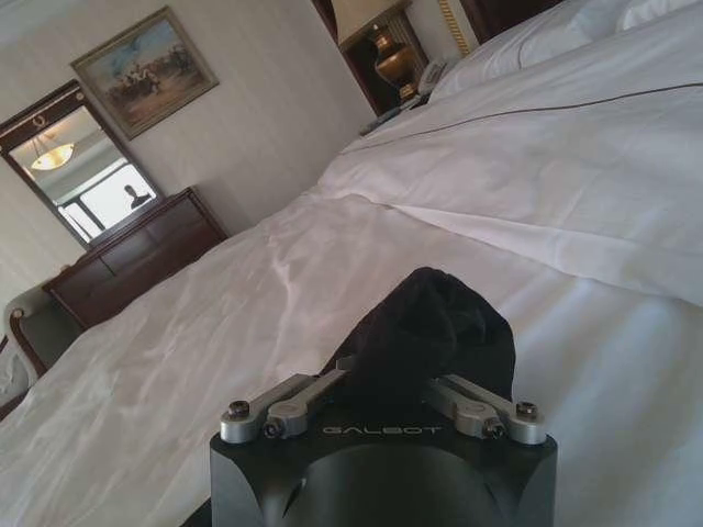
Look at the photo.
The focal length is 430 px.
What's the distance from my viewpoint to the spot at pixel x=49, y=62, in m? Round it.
2.91 metres
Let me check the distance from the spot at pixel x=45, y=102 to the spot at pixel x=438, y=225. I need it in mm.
3357 millimetres
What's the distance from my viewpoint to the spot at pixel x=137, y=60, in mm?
3041 millimetres
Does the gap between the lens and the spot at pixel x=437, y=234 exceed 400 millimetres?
Yes
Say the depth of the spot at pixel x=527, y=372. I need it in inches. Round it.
12 inches
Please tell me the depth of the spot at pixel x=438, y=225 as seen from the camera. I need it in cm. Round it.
58 centimetres
